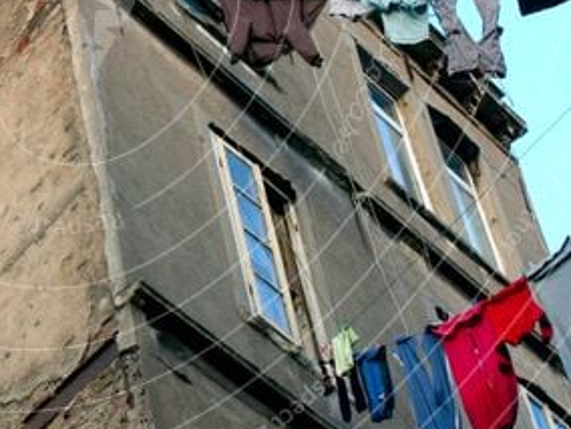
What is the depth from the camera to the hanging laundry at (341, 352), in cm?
1528.1
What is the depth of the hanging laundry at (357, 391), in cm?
1521.1
